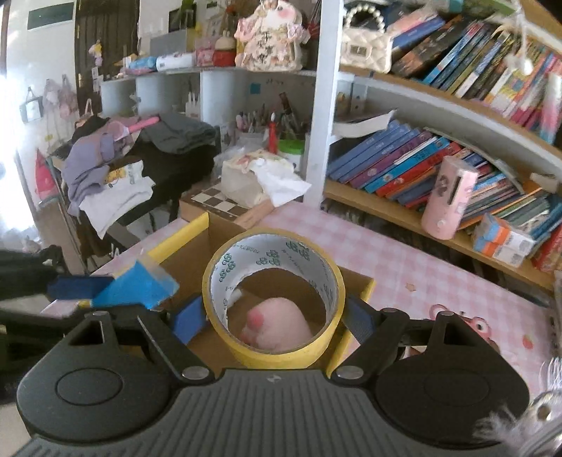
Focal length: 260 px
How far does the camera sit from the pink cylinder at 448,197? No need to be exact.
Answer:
Looks like 43 cm.
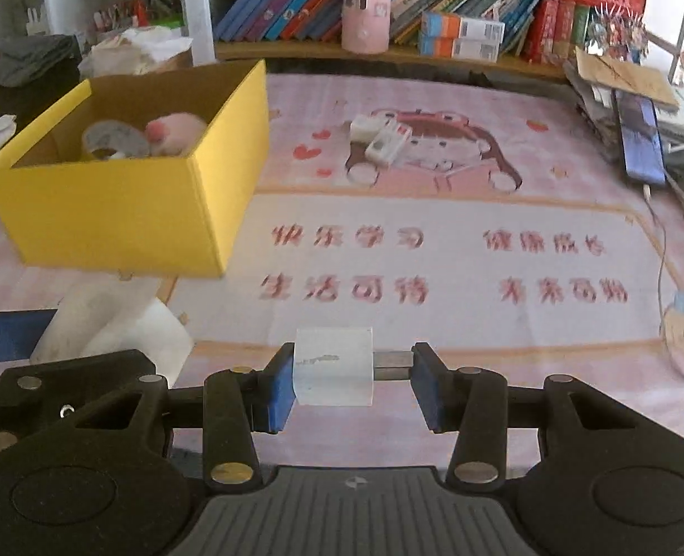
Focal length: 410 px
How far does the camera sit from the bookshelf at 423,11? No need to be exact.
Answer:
Looks like 63 cm.
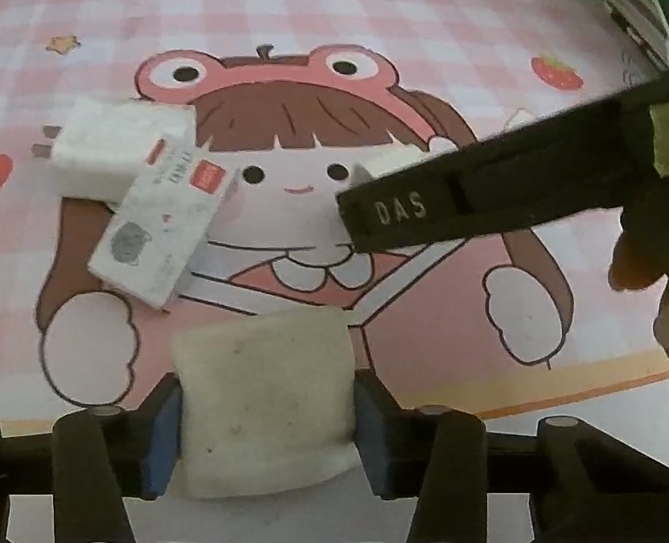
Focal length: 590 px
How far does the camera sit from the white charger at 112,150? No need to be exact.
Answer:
Looks like 21 cm.
